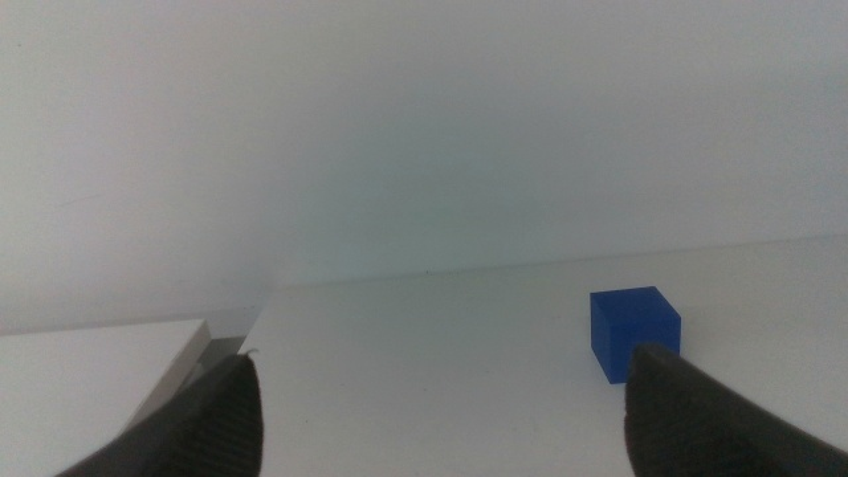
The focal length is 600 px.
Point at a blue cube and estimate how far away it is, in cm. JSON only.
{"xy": [634, 316], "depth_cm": 43.8}
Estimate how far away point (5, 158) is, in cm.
63.3
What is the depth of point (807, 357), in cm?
44.9
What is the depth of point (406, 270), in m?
0.670
